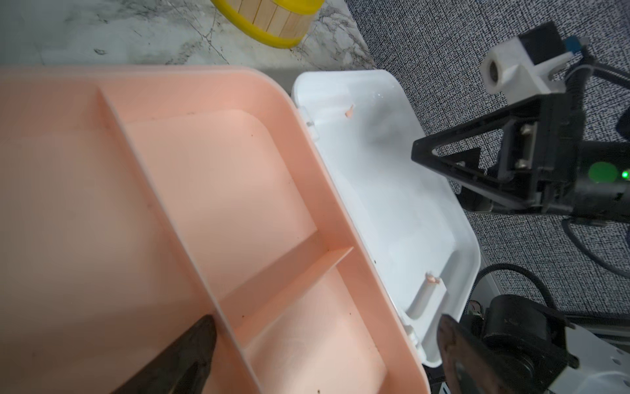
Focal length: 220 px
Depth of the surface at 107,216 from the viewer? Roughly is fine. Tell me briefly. In camera coordinates, the surface at 107,216 has a depth of 10 cm.
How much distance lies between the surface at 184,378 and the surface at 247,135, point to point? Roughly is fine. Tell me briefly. Between the surface at 184,378 and the surface at 247,135, the distance is 12 cm.
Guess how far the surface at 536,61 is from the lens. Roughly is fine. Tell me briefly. From where the picture was taken, the surface at 536,61 is about 17 cm away.
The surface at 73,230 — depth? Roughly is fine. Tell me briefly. Looking through the camera, the surface at 73,230 is about 9 cm away.
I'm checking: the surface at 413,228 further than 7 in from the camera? Yep
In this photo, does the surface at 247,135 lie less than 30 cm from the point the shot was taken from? Yep
